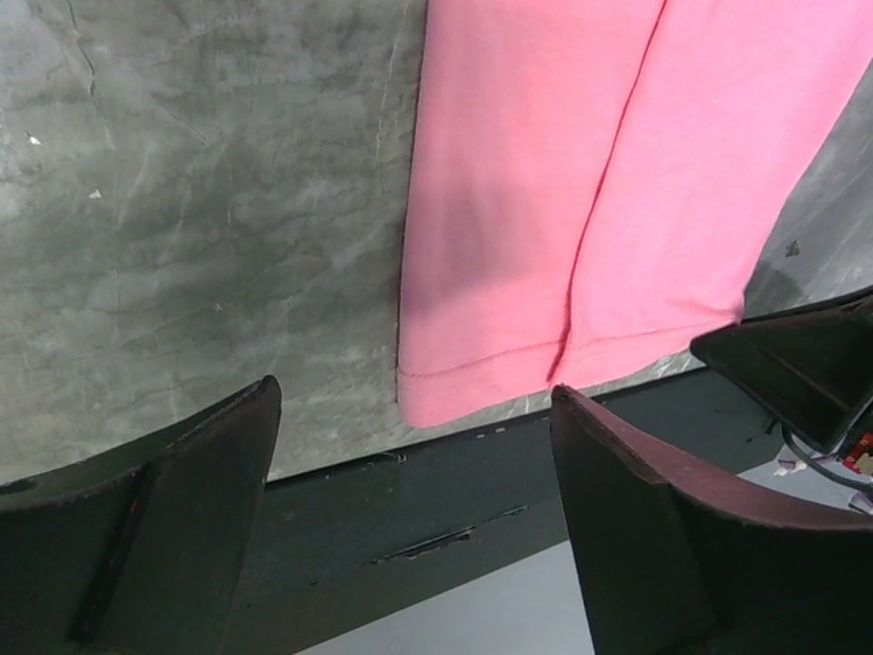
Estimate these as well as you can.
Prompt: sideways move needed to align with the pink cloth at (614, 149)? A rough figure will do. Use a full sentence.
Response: Compared with the fingertips, the pink cloth sits off to the side by 72 millimetres right.

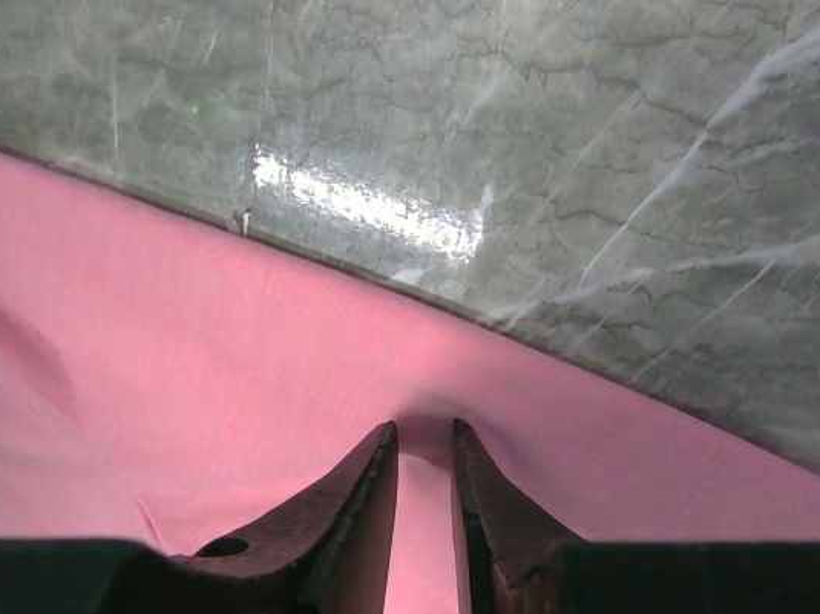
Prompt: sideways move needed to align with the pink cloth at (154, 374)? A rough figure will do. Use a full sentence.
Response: Compared with the fingertips, the pink cloth sits off to the side by 74 millimetres left.

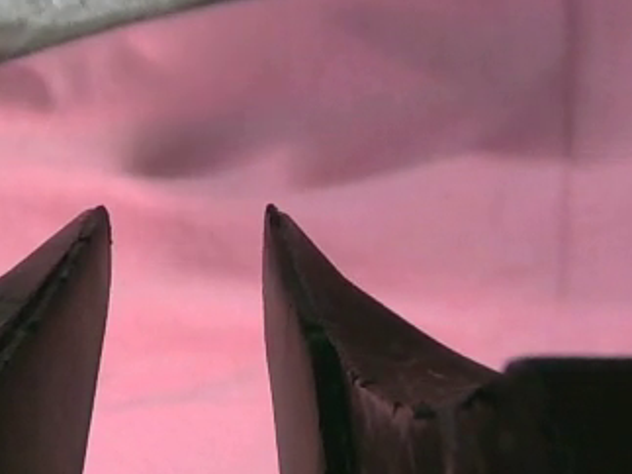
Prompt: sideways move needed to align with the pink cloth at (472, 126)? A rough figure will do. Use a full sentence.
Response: Compared with the fingertips, the pink cloth sits off to the side by 59 millimetres right.

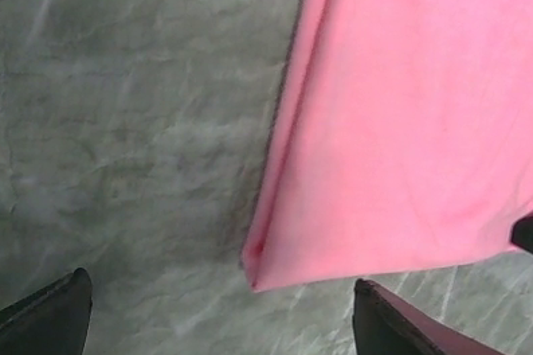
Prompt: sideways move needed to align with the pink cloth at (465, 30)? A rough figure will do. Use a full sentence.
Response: Compared with the fingertips, the pink cloth sits off to the side by 91 millimetres right.

